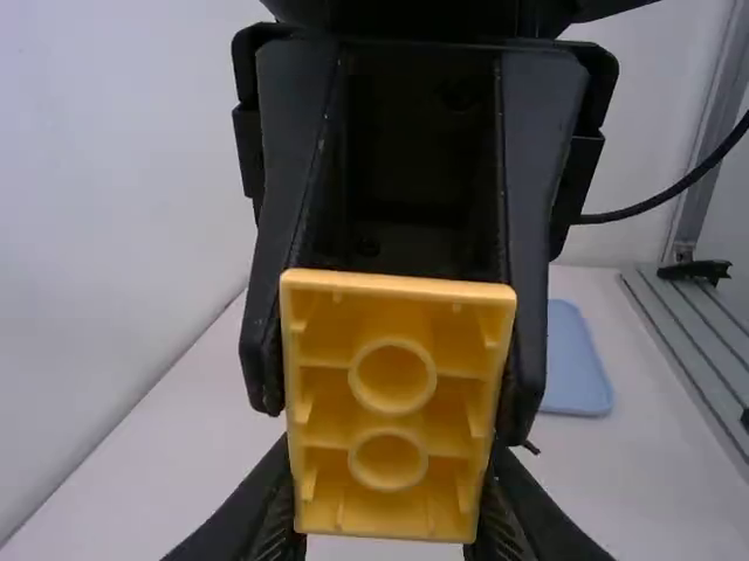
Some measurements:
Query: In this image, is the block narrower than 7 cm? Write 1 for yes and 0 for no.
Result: 1
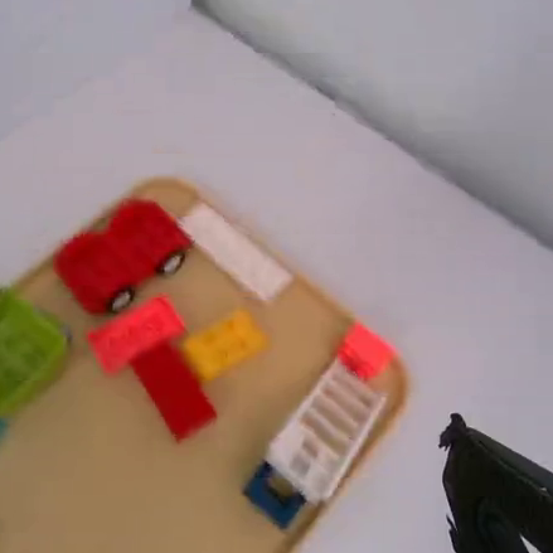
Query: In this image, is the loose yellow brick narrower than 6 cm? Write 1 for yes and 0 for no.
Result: 1
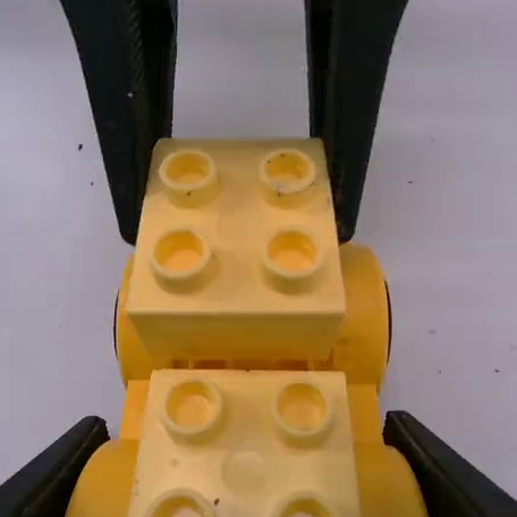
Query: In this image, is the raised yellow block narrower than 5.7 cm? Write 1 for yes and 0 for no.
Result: 1
